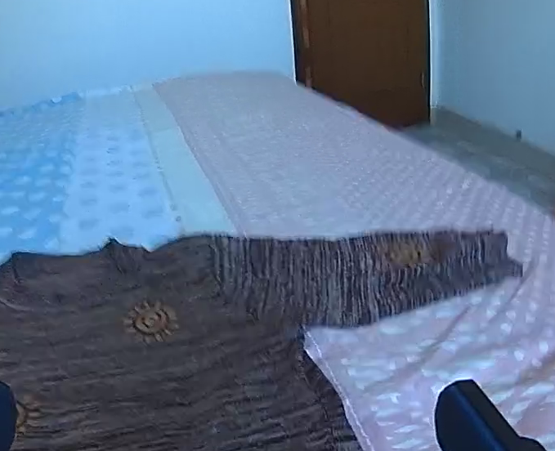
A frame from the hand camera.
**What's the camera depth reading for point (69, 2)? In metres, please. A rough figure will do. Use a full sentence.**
The camera is separated from point (69, 2) by 2.1 meters.

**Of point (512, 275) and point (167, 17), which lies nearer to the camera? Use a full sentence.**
Of point (512, 275) and point (167, 17), nearest the camera position is point (512, 275).

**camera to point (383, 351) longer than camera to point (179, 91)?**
no

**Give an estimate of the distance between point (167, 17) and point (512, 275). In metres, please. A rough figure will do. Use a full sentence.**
Measured in 3D, the distance from point (167, 17) to point (512, 275) is 2.3 meters.

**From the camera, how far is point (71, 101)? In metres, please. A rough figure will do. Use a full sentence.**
The range from the camera to point (71, 101) is 1.5 meters.

